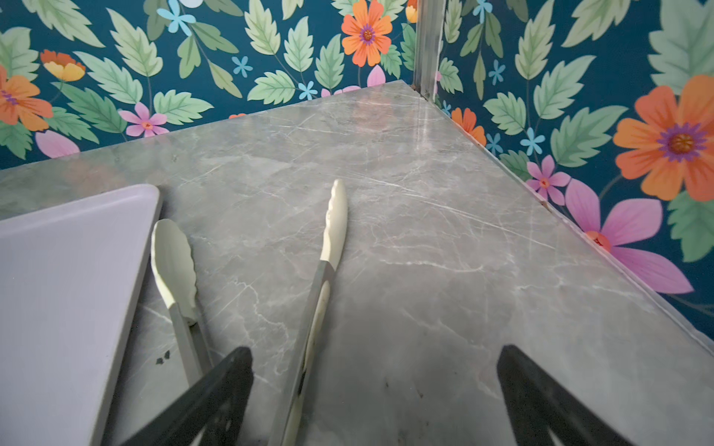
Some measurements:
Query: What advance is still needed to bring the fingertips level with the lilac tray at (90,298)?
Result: 96 millimeters
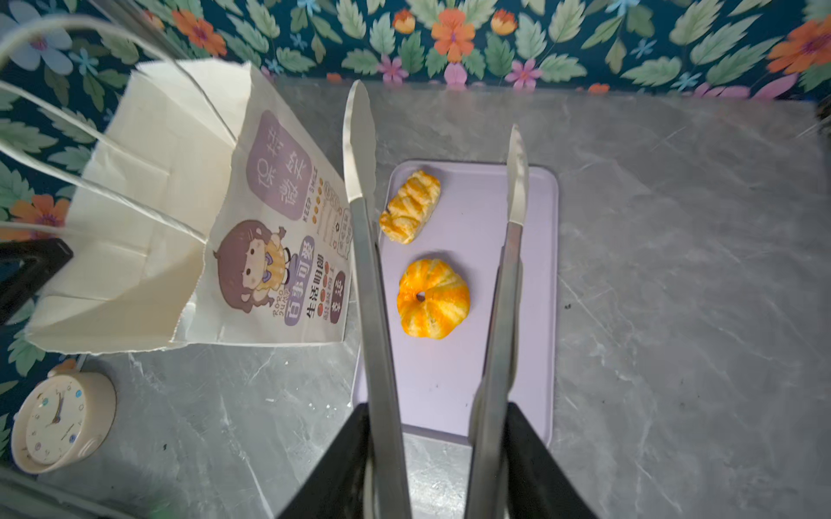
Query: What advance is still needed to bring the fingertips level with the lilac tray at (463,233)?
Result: 358 millimeters
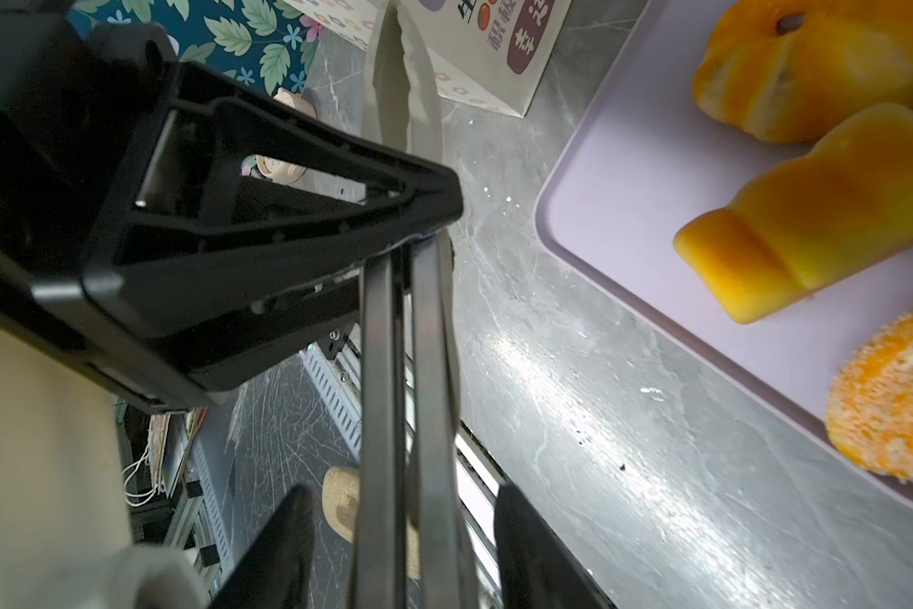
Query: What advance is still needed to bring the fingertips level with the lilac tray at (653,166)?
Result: 218 millimeters
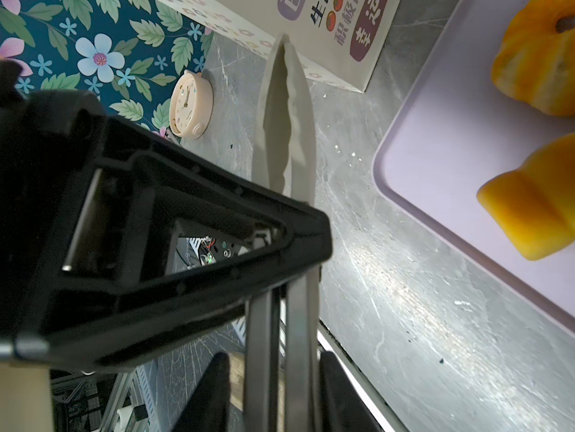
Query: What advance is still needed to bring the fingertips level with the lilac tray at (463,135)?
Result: 201 millimeters
